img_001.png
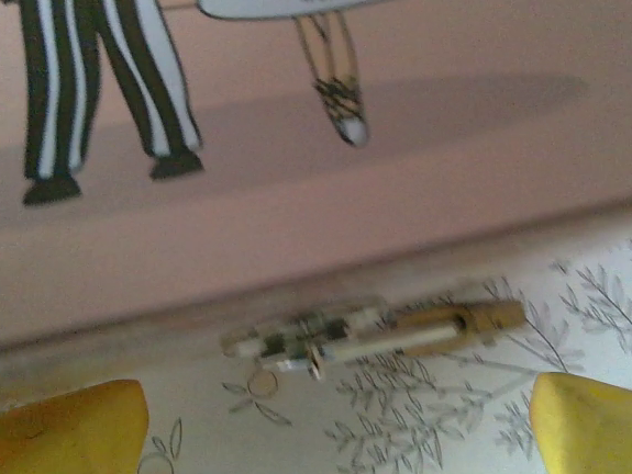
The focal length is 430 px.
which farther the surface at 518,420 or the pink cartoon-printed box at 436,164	The surface at 518,420
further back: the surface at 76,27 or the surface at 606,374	The surface at 606,374
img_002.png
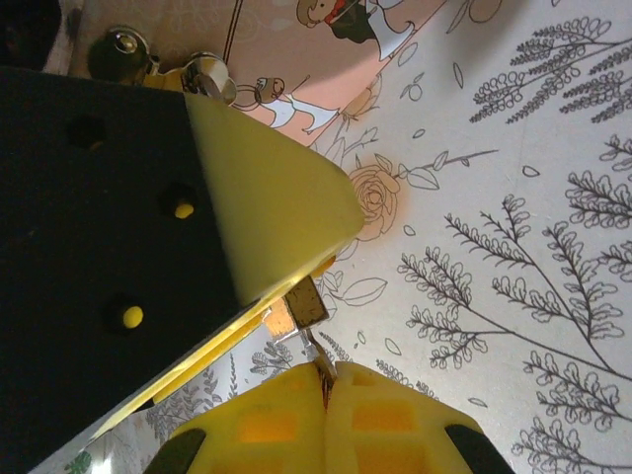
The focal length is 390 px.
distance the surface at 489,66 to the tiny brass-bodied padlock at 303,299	8.0 cm
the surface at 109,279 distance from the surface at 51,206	1.3 cm
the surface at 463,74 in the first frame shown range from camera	6.2 cm
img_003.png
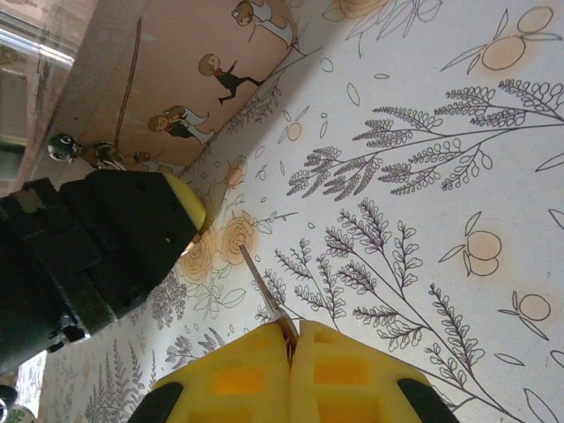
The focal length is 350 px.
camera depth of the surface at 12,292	12.5 cm
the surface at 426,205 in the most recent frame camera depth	11.7 cm
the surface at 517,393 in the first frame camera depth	13.2 cm
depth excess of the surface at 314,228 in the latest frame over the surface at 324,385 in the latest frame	8.8 cm
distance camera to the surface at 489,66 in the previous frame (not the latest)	10.3 cm
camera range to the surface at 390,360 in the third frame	7.1 cm
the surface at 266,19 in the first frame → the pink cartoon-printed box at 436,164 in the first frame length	3.2 cm
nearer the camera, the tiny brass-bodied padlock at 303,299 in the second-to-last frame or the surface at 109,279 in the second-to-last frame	The surface at 109,279 in the second-to-last frame
